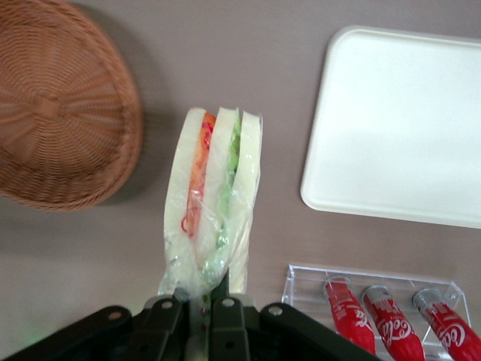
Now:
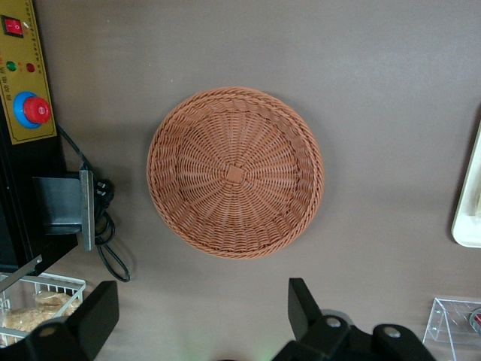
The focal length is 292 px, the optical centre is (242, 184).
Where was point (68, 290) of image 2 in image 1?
out of view
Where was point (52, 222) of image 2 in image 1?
out of view
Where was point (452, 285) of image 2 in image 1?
[305, 252]
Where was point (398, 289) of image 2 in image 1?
[252, 255]
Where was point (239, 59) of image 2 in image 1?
out of view
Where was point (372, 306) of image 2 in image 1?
hidden
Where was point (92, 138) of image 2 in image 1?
out of view
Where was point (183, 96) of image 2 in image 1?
out of view
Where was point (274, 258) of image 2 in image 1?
[114, 215]
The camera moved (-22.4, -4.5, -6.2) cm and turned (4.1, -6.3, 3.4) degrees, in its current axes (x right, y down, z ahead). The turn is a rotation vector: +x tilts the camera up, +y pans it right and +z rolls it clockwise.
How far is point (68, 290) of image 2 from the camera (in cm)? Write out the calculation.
Same point in image 1: out of view, so can't triangulate
Estimated depth ≈ 64.0 cm
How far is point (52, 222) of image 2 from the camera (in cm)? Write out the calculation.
Same point in image 1: out of view, so can't triangulate
Estimated depth ≈ 52.9 cm
